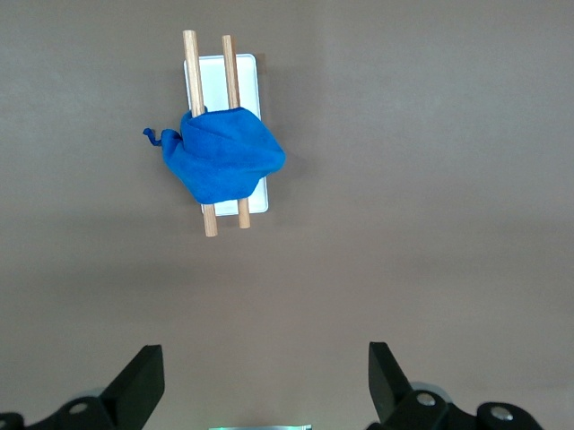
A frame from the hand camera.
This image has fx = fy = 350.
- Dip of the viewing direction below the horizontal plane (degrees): 79 degrees
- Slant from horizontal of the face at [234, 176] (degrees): 39 degrees
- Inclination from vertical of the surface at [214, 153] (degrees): 74 degrees
